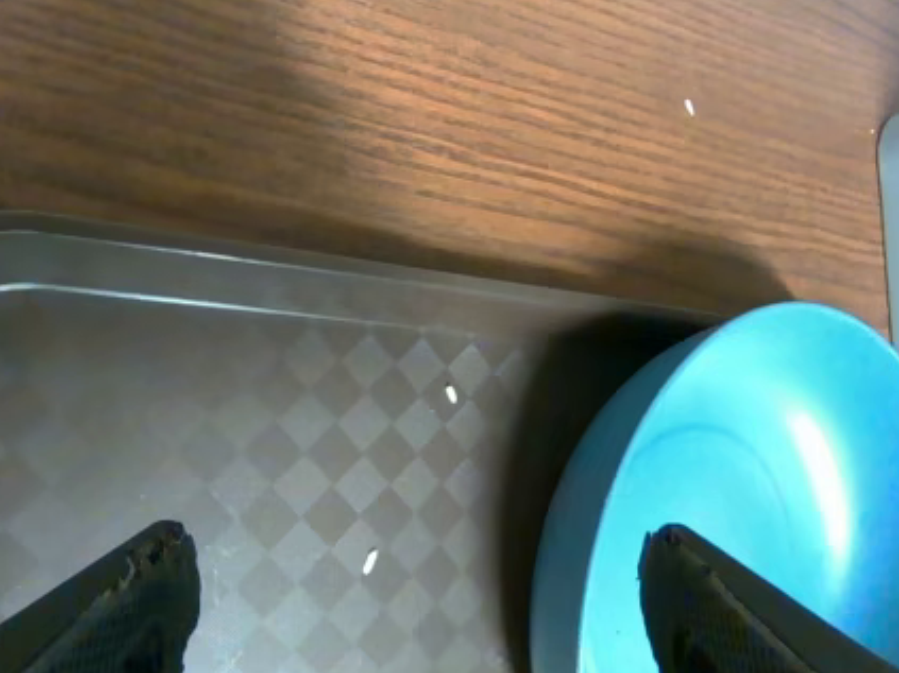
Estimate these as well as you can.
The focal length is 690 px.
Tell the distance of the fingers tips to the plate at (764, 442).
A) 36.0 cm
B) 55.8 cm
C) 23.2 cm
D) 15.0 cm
C
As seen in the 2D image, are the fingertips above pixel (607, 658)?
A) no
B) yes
B
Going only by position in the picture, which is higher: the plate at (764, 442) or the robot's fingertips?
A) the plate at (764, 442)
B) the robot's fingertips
A
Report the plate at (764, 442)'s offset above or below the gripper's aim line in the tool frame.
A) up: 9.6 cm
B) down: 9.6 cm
B
